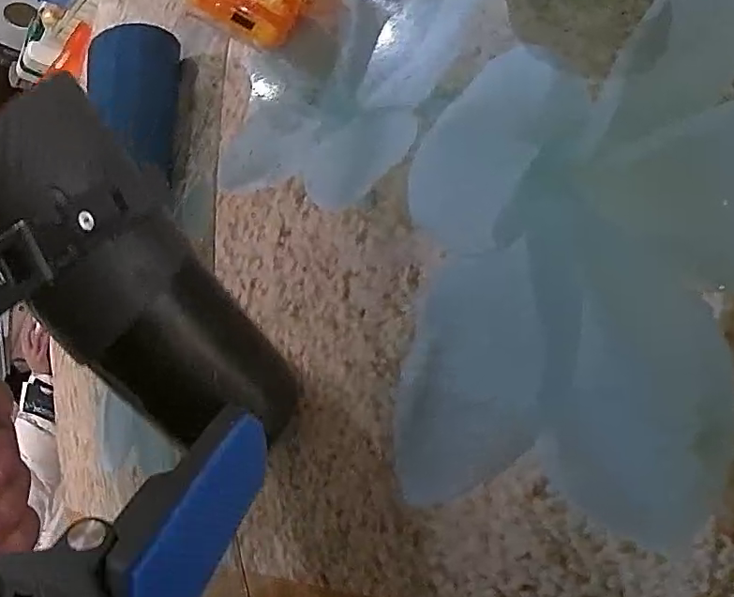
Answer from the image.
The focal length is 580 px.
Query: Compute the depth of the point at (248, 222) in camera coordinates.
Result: Estimated at 12.7 inches.
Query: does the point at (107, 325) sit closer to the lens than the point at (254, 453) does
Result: no
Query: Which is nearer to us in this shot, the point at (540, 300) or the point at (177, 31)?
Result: Going with the point at (540, 300).
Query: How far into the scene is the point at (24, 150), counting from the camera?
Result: About 6.9 inches from the camera.
